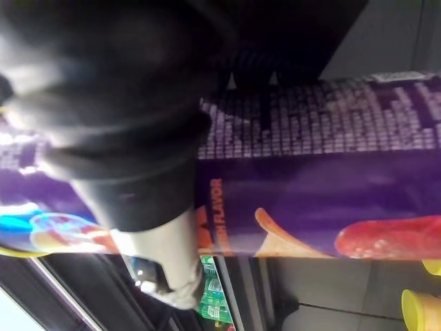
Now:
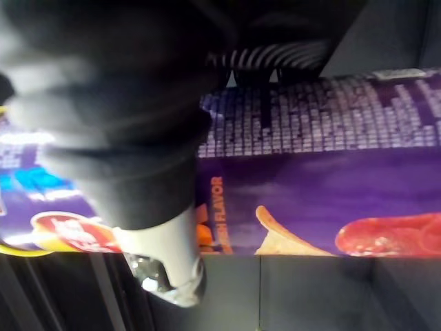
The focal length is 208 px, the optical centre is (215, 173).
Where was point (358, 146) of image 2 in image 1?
moved
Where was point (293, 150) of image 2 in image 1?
moved
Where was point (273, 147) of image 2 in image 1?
moved
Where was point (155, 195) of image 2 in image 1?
on the gripper
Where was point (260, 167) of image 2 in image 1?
moved
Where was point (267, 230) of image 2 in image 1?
moved
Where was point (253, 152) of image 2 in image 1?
moved
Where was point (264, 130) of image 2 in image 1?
moved
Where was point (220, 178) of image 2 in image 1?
moved
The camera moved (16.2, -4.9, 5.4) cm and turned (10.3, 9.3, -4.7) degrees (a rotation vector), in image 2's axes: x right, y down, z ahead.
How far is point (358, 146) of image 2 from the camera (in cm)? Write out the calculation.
In image 1: it moved, so can't triangulate
Depth ≈ 6.7 cm
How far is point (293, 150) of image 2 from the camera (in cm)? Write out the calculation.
In image 1: it moved, so can't triangulate
Depth ≈ 7.0 cm
